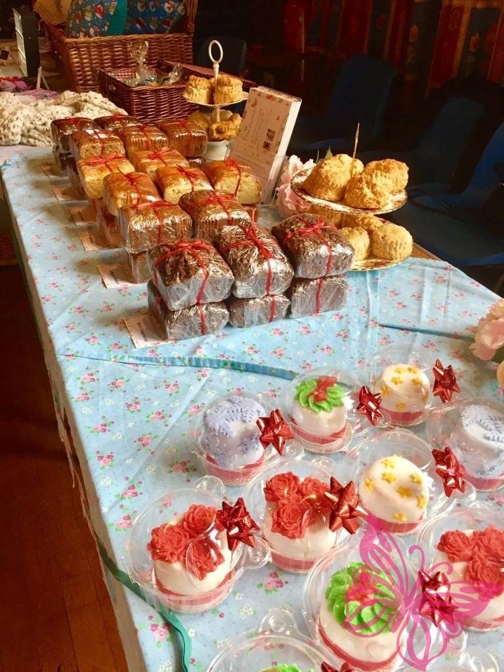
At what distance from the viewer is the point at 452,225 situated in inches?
91.7

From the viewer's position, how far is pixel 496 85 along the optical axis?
2.59 meters

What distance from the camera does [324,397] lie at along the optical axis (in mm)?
956

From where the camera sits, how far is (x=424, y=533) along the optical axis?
31.2 inches

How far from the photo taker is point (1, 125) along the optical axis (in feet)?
7.25

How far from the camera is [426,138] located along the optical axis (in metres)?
2.82

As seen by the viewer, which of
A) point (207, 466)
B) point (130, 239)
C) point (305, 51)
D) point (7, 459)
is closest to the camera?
point (207, 466)

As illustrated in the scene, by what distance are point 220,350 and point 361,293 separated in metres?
0.42

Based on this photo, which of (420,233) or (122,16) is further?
(122,16)

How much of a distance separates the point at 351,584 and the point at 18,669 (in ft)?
3.68

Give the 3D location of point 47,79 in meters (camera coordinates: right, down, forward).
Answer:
(-1.25, -1.57, 3.51)

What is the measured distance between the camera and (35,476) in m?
1.89

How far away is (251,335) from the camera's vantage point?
1.25m

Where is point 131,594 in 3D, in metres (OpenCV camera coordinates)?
(-0.16, 0.34, 0.75)

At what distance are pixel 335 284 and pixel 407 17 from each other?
101 inches

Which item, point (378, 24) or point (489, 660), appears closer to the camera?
point (489, 660)

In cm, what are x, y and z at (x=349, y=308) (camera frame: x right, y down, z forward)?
(23, -7, 136)

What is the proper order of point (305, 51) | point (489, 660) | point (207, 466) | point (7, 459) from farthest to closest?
point (305, 51) → point (7, 459) → point (207, 466) → point (489, 660)

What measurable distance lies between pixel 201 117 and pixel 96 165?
64 cm

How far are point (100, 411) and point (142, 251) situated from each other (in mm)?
485

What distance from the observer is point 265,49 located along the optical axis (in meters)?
4.46

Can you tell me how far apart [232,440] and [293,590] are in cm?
24

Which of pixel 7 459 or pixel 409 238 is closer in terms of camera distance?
pixel 409 238
